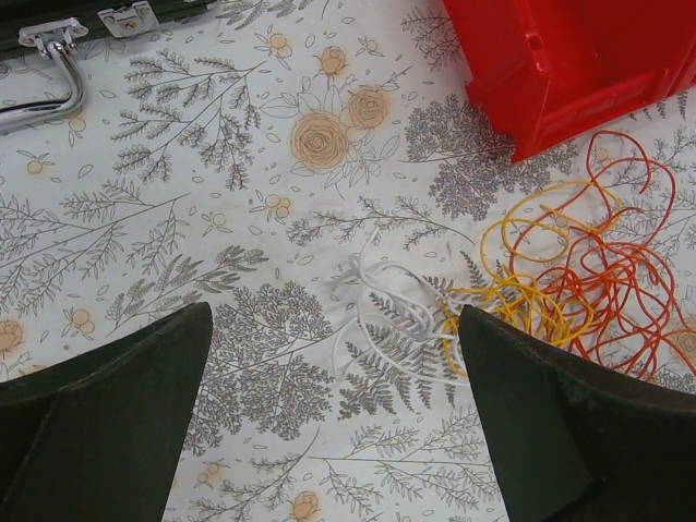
- depth of the spot at pixel (549, 302) relative to the spot at pixel (100, 21), how much more
[centimetres] Number only.
= 7.4
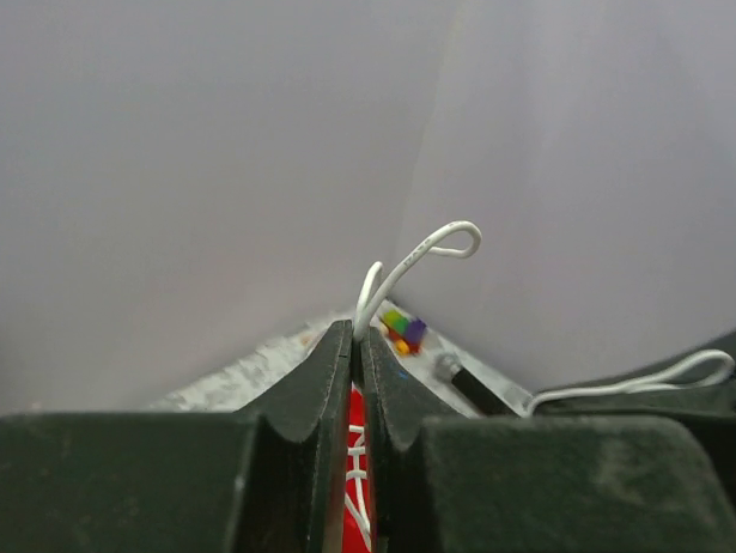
- depth of the spot at pixel (290, 67) relative to the spot at pixel (639, 504), how much more
[centimetres] Number only.
= 62.6
